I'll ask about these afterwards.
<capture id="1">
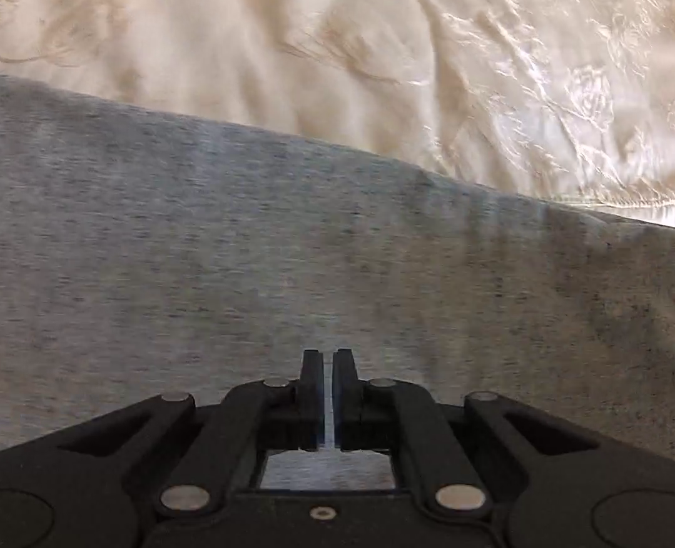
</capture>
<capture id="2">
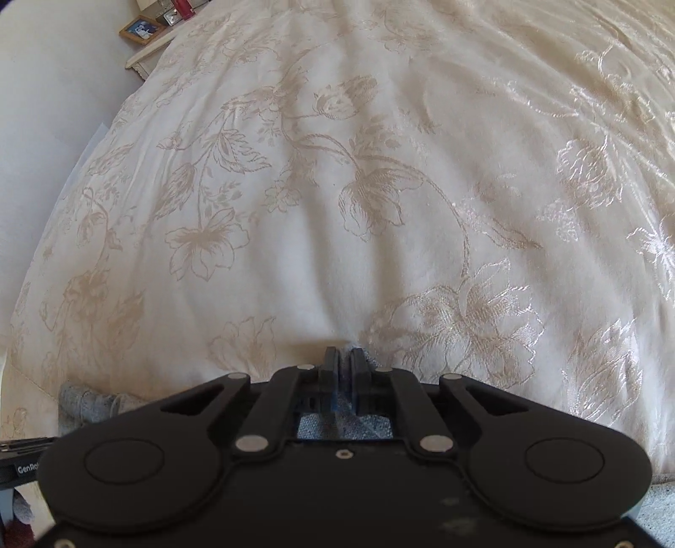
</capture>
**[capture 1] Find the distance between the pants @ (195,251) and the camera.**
7 in

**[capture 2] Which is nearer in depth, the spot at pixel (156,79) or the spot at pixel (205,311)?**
the spot at pixel (205,311)

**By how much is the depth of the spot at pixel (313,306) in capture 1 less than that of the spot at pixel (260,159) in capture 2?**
2 in

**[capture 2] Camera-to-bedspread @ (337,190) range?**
8 in

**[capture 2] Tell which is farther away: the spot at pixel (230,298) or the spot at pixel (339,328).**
the spot at pixel (230,298)

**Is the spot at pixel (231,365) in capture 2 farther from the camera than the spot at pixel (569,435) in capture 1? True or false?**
true

